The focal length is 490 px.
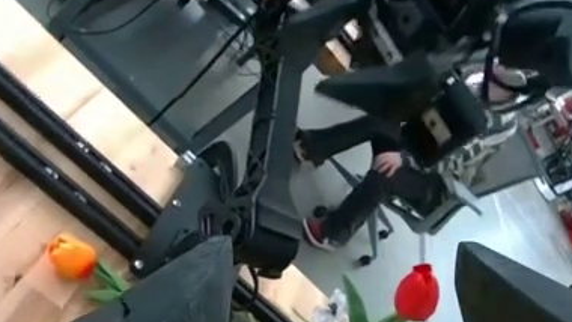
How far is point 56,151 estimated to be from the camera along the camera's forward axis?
536 mm

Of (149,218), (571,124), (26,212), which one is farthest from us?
(571,124)

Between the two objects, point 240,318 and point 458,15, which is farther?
point 240,318

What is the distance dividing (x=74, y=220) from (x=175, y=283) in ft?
1.562

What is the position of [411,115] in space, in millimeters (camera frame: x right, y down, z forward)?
(90, -33, 348)

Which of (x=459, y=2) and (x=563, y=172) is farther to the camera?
(x=563, y=172)

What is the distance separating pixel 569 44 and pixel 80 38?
60.53 inches

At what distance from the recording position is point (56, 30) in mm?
1567

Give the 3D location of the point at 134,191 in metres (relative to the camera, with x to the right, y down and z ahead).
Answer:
(-0.173, 0.036, 0.565)

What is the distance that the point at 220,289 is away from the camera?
0.095 meters

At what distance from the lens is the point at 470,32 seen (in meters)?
0.339

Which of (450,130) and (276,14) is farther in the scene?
(276,14)

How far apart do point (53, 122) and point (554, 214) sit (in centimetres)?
568.8

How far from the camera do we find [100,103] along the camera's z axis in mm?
619

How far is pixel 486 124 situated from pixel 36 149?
0.441m

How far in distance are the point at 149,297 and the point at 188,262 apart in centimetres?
1.6

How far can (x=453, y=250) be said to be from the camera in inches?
151.51

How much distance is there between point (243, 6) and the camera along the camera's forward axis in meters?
2.626

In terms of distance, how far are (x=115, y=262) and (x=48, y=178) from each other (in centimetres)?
10.9

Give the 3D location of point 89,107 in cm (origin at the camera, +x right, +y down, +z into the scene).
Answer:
(-23.7, -6.4, 60.1)

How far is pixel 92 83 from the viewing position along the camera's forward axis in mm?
627

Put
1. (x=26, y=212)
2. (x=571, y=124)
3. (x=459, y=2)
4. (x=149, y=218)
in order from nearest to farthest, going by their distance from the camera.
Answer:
(x=459, y=2) < (x=26, y=212) < (x=149, y=218) < (x=571, y=124)

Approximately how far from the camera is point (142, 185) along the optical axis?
0.599 meters
